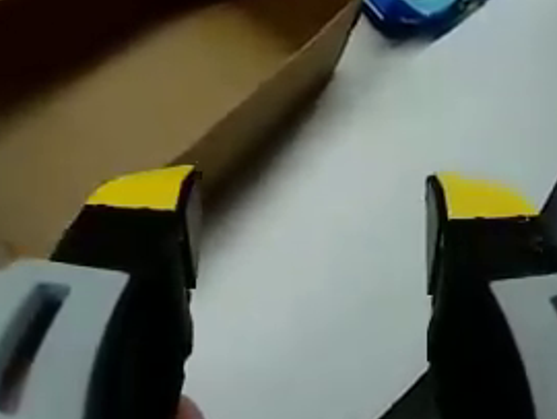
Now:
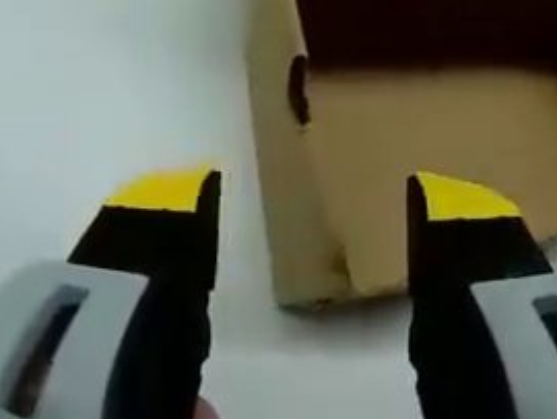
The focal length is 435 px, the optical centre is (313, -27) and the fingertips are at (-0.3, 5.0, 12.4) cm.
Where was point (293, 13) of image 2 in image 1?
out of view
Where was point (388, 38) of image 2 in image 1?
[32, 65]
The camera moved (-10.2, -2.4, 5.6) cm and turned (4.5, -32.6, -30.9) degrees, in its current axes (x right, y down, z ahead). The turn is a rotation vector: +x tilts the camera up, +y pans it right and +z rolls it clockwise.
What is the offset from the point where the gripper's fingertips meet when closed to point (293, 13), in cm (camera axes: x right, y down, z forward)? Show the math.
Match in image 1: out of view, so can't triangulate
Depth by eye ≈ 17.5 cm
Right of the camera = (x - centre x) · depth / focal length = (293 - 313) · 17.5 / 435 = -0.8 cm
Down from the camera = (y - centre y) · depth / focal length = (13 - (-27)) · 17.5 / 435 = 1.6 cm
From the fingertips = (right, down, depth) - fingertips = (-0.8, 1.6, 17.5) - (-0.3, 5.0, 12.4) = (-0.5, -3.4, 5.1) cm
If I closed now, would that point be between the fingertips? no
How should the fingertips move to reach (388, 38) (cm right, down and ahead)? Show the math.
Match in image 1: (32, 65)
Lens distortion: too large to triangulate
Depth by eye ≈ 27.7 cm
Right of the camera = (x - centre x) · depth / focal length = (388 - 313) · 27.7 / 435 = 4.8 cm
Down from the camera = (y - centre y) · depth / focal length = (38 - (-27)) · 27.7 / 435 = 4.1 cm
From the fingertips = (right, down, depth) - fingertips = (4.8, 4.1, 27.7) - (-0.3, 5.0, 12.4) = (5.1, -0.9, 15.3) cm
If I closed now, would that point be between the fingertips? no
